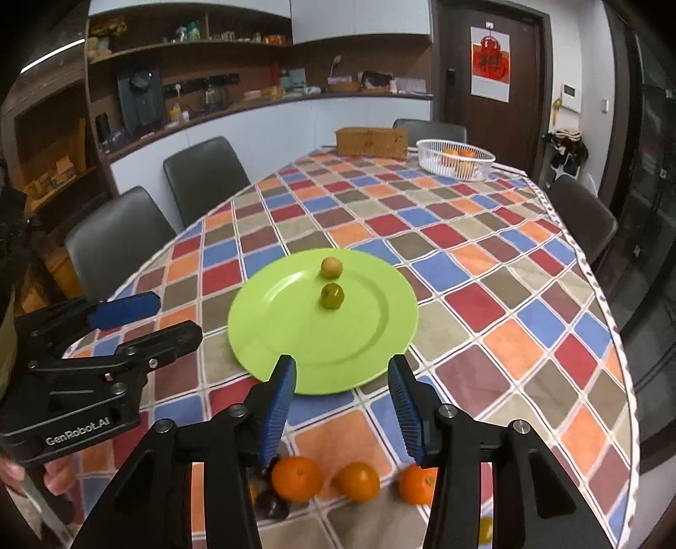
1. When the white basket located at (447, 164) is dragged toward the photo's centre, which side of it trails, left or right?
a) left
b) right
b
2. Would it be accurate to say the green fruit located at (332, 298) is farther from the camera than the dark fruit located at (273, 507)?
a) no
b) yes
b
